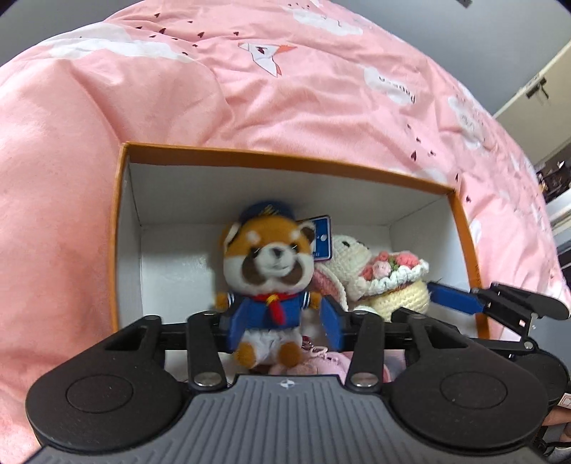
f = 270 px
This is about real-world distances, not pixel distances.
So how far is pixel column 158, row 339 from pixel column 474, row 84?
236.4 centimetres
Now find how far pixel column 254, row 80 is from pixel column 420, row 357.
34.0 centimetres
Any idea how far pixel column 500, row 292 is from pixel column 107, row 264?
30.4 centimetres
Range to pixel column 500, row 292?
17.2 centimetres
Compute the depth of pixel column 423, row 50 in camera coordinates.
138.4 centimetres
